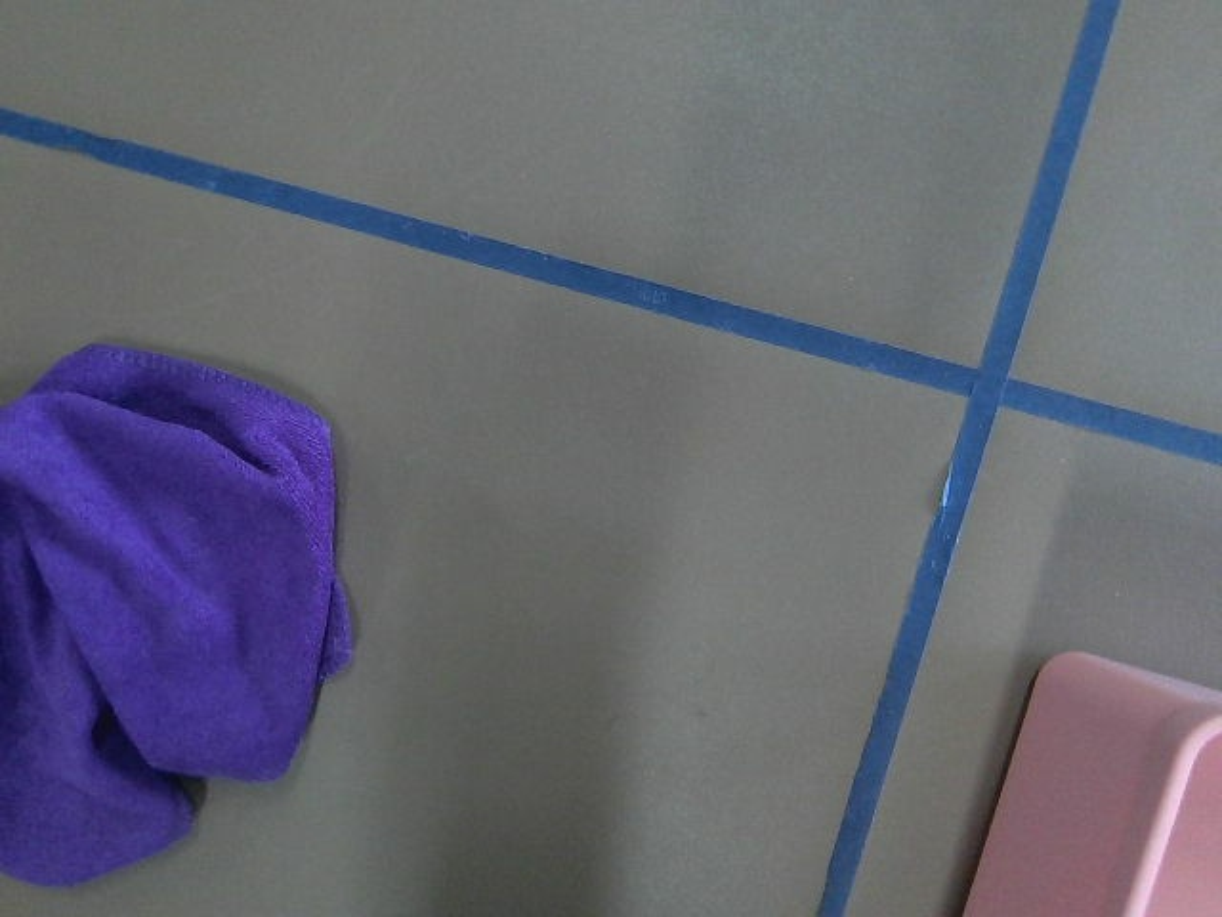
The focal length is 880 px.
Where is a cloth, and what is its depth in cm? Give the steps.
Location: (155, 595)
Edge pixels: (176, 360), (176, 839)
Size in pixels = 839 − 360 = 479 px
True size ≈ 17.6 cm
Depth = focal length × true size / size in pixels = 880 × 17.6 / 479 = 32.3 cm
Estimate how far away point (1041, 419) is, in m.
0.30
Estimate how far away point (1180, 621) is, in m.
0.30
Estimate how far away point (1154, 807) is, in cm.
21.0
